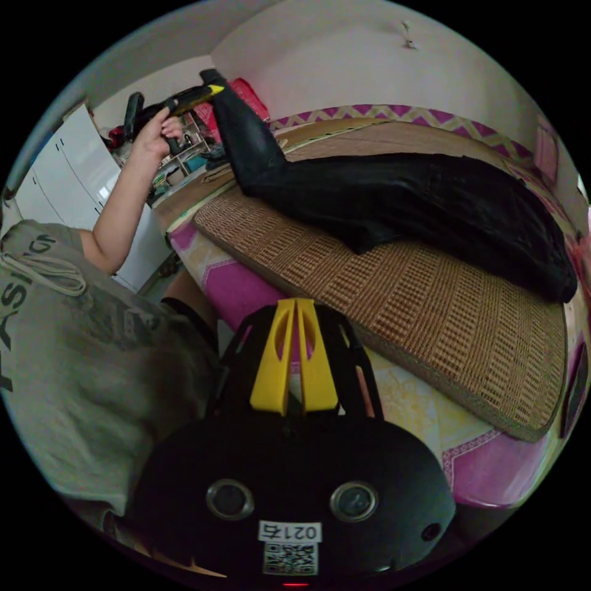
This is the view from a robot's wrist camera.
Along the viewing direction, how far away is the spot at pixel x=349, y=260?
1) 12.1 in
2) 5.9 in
1
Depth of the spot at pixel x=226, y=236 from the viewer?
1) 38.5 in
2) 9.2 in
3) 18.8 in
3
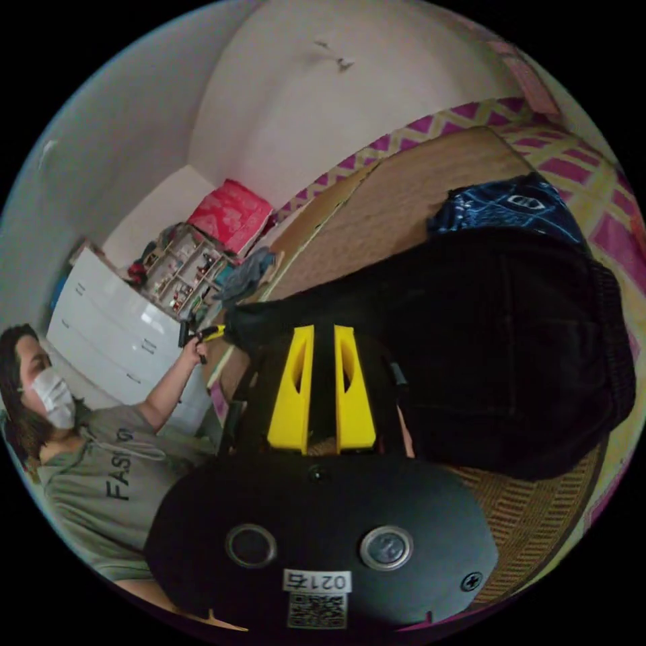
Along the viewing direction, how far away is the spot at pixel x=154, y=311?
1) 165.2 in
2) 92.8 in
2
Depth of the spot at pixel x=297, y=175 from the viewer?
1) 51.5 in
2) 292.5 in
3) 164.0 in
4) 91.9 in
4
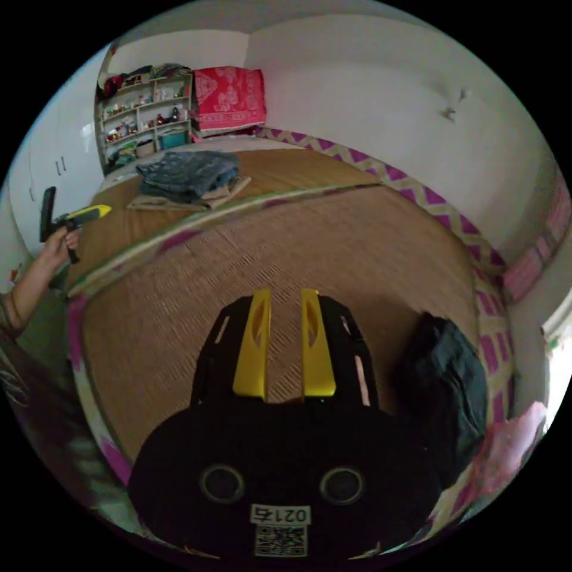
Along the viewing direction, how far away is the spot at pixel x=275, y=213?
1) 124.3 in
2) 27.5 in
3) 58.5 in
2
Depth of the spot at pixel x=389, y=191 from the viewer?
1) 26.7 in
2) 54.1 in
2
